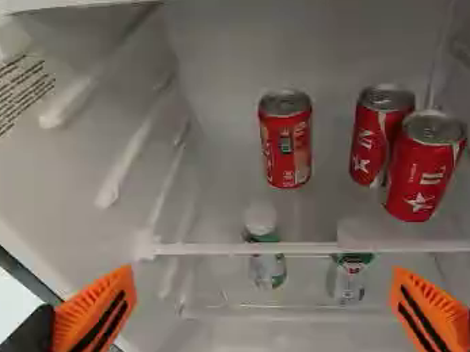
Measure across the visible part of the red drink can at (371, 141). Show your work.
Actual size ≈ 11.0 cm
Edge pixels: (356, 181), (393, 85)
Size in the image = √((393 - 356)² + (181 - 85)²) = 103 px
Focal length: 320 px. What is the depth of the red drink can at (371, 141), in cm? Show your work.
Depth = focal length × actual size / size in the image = 320 × 11.0 / 103 = 34.2 cm
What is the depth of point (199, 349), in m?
0.566
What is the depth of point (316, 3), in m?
0.413
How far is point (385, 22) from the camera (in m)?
0.422
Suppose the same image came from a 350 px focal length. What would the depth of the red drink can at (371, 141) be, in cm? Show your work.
Depth = focal length × actual size / size in the image = 350 × 11.0 / 103 = 37.4 cm
